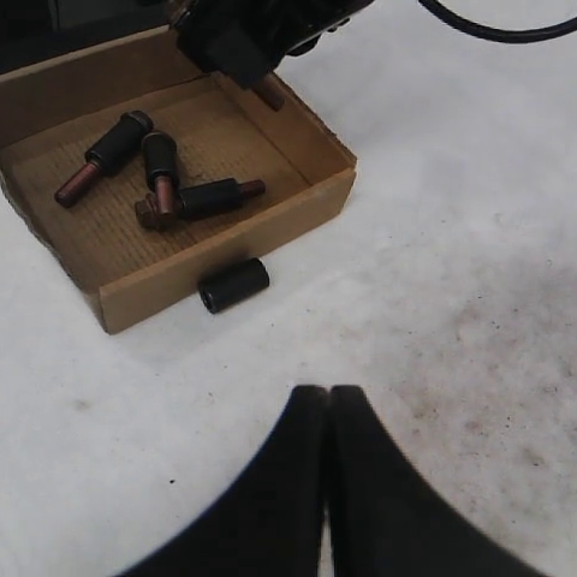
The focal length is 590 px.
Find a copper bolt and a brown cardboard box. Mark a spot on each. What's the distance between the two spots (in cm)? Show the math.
Copper bolt: pixel (89, 174), depth: about 33.6 cm
Brown cardboard box: pixel (35, 117), depth: about 34.7 cm
Offset in the image plane: about 4.9 cm
Depth offset = 34.7 - 33.6 = 1.1 cm
Straight-line distance = sqrt(offset in the image plane^2 + depth offset^2) = sqrt(4.9^2 + 1.1^2) = 5.0 cm
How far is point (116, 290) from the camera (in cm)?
26.8
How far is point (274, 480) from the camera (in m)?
0.081
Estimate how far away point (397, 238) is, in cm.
35.9
